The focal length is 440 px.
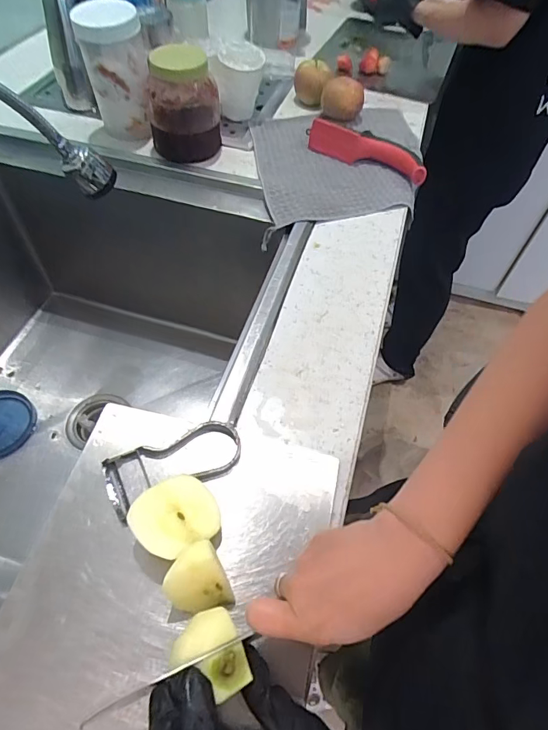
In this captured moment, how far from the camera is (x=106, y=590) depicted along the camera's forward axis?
0.336 metres

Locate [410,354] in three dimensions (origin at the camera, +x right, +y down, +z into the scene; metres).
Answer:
(0.402, -0.032, 1.300)

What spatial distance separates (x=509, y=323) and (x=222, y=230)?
1.186m

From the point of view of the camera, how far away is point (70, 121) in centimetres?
73.1

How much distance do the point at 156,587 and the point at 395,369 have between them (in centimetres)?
110.3

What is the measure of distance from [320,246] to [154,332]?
40.1 cm

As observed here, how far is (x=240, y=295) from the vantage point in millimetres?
759

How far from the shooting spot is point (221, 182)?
0.659 metres

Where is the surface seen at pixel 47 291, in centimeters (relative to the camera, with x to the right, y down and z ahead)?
(-43.7, -14.2, 84.9)

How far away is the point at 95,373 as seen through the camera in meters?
0.795

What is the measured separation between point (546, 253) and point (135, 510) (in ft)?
4.602

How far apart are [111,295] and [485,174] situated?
793 mm

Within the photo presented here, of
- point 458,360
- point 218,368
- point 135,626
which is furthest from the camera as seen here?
point 458,360

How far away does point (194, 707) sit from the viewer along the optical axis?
0.247 meters

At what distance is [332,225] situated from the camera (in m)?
0.610

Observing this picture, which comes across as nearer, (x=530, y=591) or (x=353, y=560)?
(x=530, y=591)

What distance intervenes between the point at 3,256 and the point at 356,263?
61.5 centimetres

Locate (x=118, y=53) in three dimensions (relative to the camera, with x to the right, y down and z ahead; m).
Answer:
(-0.223, -0.448, 0.633)

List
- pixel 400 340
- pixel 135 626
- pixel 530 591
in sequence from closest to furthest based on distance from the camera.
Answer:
pixel 530 591
pixel 135 626
pixel 400 340

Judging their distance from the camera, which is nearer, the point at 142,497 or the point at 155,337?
the point at 142,497

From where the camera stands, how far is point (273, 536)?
0.370m

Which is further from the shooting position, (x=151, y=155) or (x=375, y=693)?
(x=151, y=155)

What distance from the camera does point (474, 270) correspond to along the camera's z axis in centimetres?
138.1
